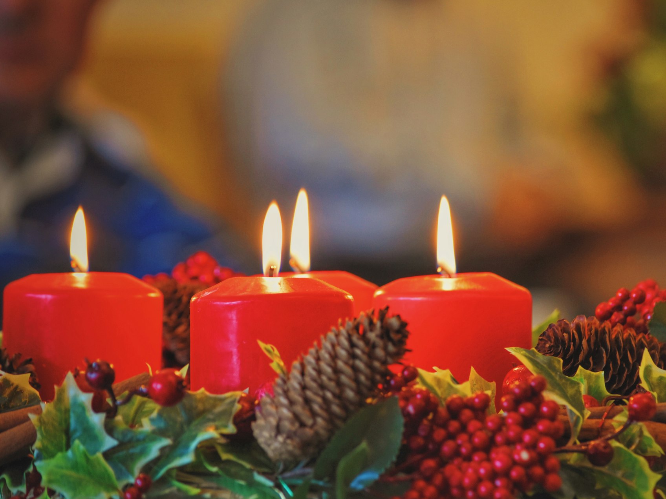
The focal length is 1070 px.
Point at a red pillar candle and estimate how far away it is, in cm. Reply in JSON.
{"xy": [259, 321], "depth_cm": 48.6}
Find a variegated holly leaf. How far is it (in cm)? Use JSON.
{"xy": [70, 423], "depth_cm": 43.7}
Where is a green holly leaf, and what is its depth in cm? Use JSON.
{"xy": [556, 384], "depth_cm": 45.9}
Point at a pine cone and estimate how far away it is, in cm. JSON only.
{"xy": [328, 385], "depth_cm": 41.8}
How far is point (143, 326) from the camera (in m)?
0.57
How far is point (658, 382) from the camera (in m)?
0.50
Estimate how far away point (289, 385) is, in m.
0.42
